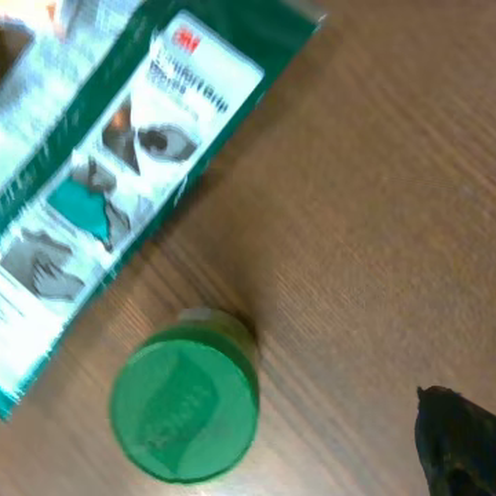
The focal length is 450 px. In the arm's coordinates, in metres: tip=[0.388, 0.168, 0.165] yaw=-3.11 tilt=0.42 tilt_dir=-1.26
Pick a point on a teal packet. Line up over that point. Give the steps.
Teal packet: at (18, 248)
Spot straight below the gripper: (221, 296)
Offset right in the picture ≈ -0.119 m
Offset up in the picture ≈ 0.028 m
Picture right, in the arm's axes = (cos(yaw), sin(yaw)) = (cos(-3.11), sin(-3.11)) = (-1.000, -0.032)
Picture up, in the arm's axes = (-sin(yaw), cos(yaw)) = (0.032, -1.000)
Move = offset right × picture right + offset up × picture up = -0.119 × (-1.000, -0.032) + 0.028 × (0.032, -1.000) = (0.120, -0.024) m
Goal = tip + move = (0.388, 0.168) + (0.120, -0.024) = (0.508, 0.144) m
Distance to move = √(0.120² + (-0.024)²) = 0.122 m
Already lined up (within 0.02 m)? 0.122 ≥ 0.02, so no
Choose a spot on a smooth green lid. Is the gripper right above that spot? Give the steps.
Smooth green lid: at (183, 407)
Spot straight below the gripper: (221, 296)
Offset right in the picture ≈ -0.011 m
Offset up in the picture ≈ -0.034 m
Picture right, in the arm's axes = (cos(yaw), sin(yaw)) = (cos(-3.11), sin(-3.11)) = (-1.000, -0.032)
Picture up, in the arm's axes = (-sin(yaw), cos(yaw)) = (0.032, -1.000)
Move = offset right × picture right + offset up × picture up = -0.011 × (-1.000, -0.032) + (-0.034) × (0.032, -1.000) = (0.010, 0.034) m
Goal = tip + move = (0.388, 0.168) + (0.010, 0.034) = (0.398, 0.202) m
Distance to move = √(0.010² + 0.034²) = 0.035 m
Lined up (within 0.02 m)? 0.035 ≥ 0.02, so no
